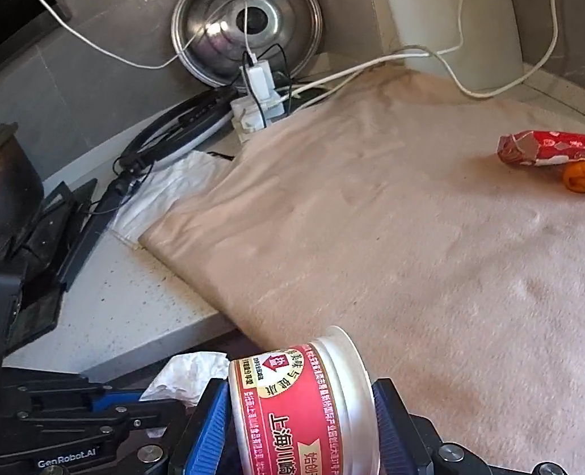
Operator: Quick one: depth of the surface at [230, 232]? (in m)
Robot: 0.333 metres
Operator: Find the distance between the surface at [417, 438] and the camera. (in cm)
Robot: 7.6 centimetres
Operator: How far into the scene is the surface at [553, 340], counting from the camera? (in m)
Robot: 0.163 metres
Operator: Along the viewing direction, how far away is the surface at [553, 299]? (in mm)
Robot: 185 millimetres
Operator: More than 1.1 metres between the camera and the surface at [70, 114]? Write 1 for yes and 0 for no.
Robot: 0
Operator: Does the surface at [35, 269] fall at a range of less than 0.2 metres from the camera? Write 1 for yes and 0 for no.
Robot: 0
